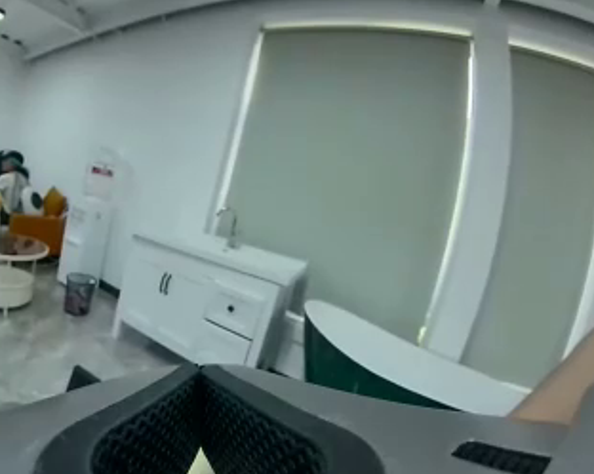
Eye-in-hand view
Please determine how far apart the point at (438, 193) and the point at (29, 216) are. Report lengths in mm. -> approx. 3155 mm
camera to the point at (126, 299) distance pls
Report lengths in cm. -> approx. 153.4 cm
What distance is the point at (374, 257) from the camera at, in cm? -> approx. 188.3 cm
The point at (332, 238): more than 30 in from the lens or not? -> yep
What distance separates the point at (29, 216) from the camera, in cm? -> approx. 176.7 cm
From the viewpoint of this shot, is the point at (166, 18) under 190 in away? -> yep
